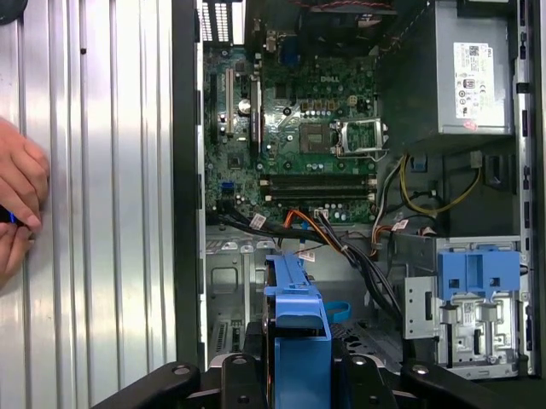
Query: How far off is the spot at pixel [346, 100] from whoever took this picture, in mm? Just the number.
Result: 476
Query: How far off is the spot at pixel [485, 150] from whoever took this picture, in mm? Just the number.
Result: 394
Query: How far off is the spot at pixel [543, 72] from whoever took this picture, in mm? Just the number.
Result: 332
Query: How far off is the spot at pixel [31, 145] from whoever took this picture, in mm? Just the number.
Result: 437
Query: How far off is the spot at pixel [275, 86] from whoever took this picture, in mm? Just the number.
Result: 468
Query: How far off is the spot at pixel [231, 262] from whoever took this picture, in mm? Just the number.
Result: 473
Query: Distance of the spot at pixel [485, 150] relative to the spot at pixel [543, 72], in mm? Just the number.
Result: 93
